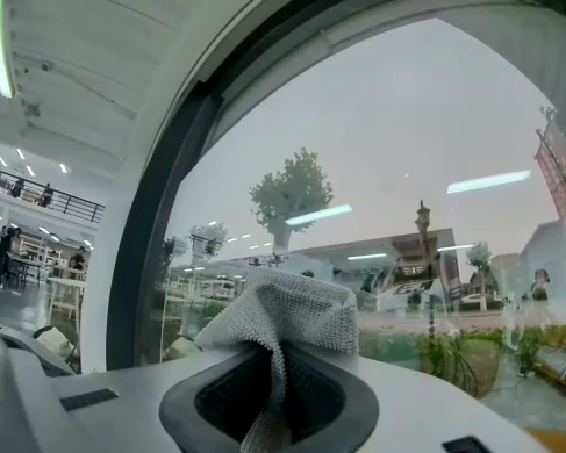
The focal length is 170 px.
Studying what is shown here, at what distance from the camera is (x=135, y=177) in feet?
4.546

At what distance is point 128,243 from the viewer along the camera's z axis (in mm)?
572

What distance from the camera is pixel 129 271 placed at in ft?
1.806

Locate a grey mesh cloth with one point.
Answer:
(285, 309)

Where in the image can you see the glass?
[399,152]

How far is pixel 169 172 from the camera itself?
0.772 m

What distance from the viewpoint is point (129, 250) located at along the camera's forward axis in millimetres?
570

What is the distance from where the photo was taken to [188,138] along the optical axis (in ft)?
2.930

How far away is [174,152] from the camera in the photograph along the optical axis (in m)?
0.817

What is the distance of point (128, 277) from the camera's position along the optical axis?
54.0 centimetres
